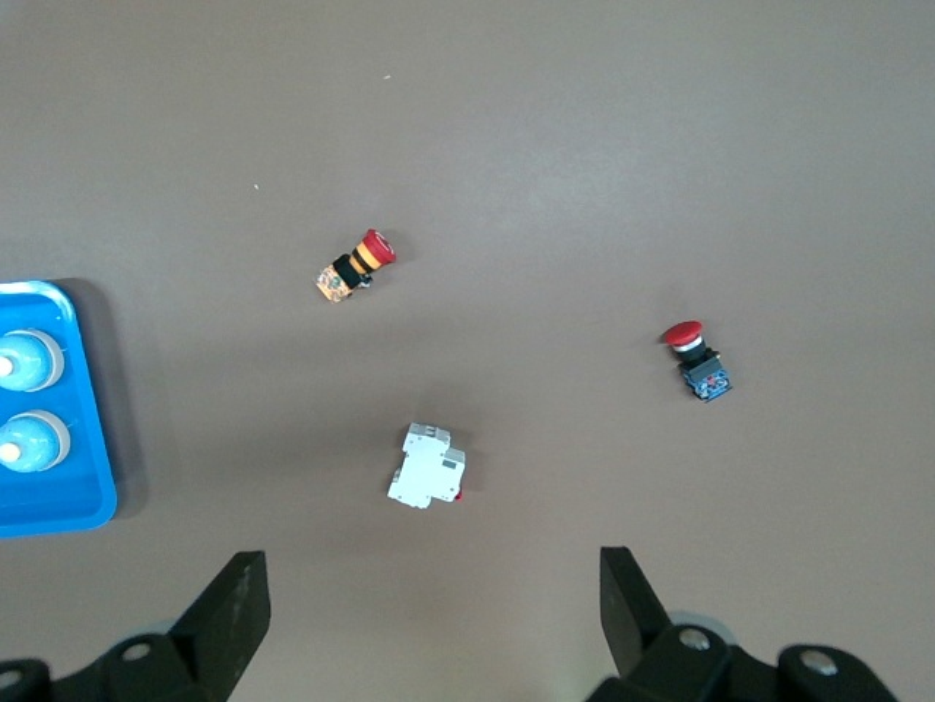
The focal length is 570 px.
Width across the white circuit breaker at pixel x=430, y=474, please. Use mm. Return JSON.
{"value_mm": 59}
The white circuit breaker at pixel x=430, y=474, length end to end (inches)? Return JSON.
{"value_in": 3.3}
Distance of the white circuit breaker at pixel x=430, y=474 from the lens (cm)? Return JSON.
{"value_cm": 57.4}
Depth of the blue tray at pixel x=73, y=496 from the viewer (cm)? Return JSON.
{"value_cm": 62.0}
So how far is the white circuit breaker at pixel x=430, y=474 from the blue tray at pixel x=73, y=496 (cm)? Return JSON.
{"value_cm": 40.3}
